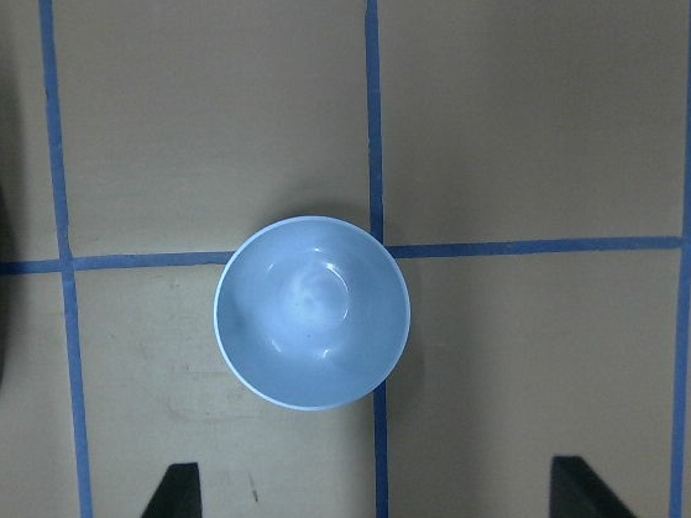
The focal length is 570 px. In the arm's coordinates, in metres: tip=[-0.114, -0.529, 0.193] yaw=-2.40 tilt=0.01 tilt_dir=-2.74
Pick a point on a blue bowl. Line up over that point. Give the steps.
Blue bowl: pixel (312, 302)
Where the gripper would land: (341, 296)
Gap right in the image ≈ -0.022 m
Gap up in the image ≈ -0.004 m
Image right, in the arm's axes = (cos(yaw), sin(yaw)) = (cos(-2.40), sin(-2.40)) = (-0.737, -0.675)
Image up, in the arm's axes = (-sin(yaw), cos(yaw)) = (0.675, -0.737)
Move = gap right × image right + gap up × image up = -0.022 × (-0.737, -0.675) + (-0.004) × (0.675, -0.737) = (0.014, 0.018) m
Target = tip + move = (-0.114, -0.529) + (0.014, 0.018) = (-0.100, -0.511) m
Distance to move = √(0.014² + 0.018²) = 0.023 m
Lined up before moving (within 0.02 m)? 0.023 ≥ 0.02, so no
